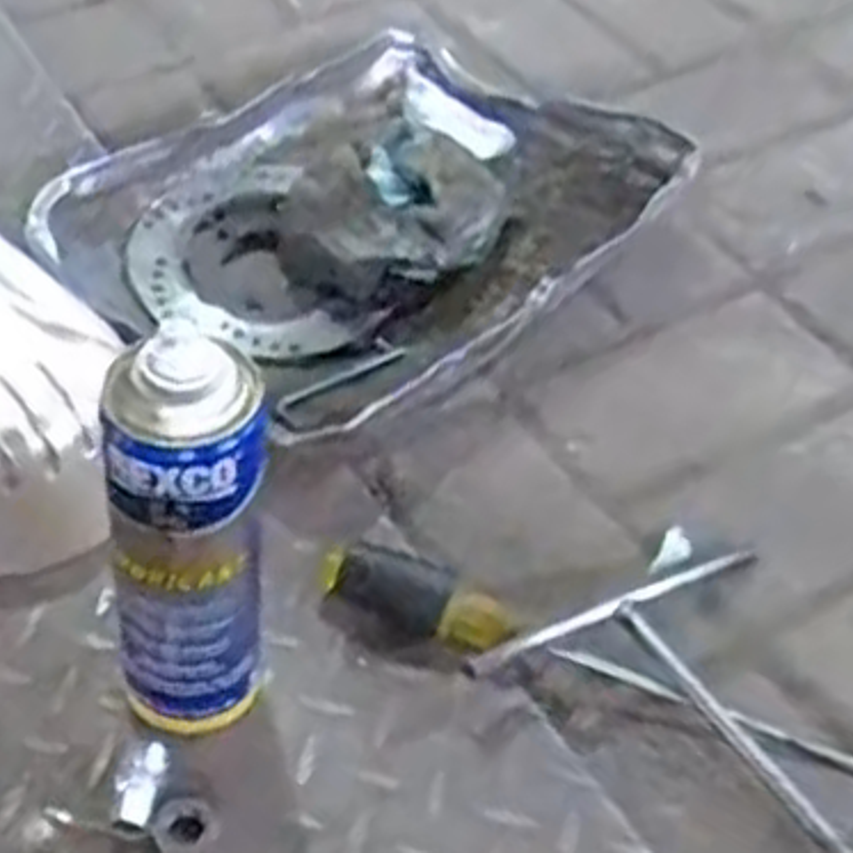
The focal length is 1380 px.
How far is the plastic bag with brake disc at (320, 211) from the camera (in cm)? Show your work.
Opposite edges: (124, 334), (638, 113)
Actual span ≈ 36.1 cm
Apparent span = sqrt((638 - 124)^2 + (334 - 113)^2) = 559 px
Depth = focal length * actual span / apparent span = 1380 * 36.1 / 559 = 89.1 cm
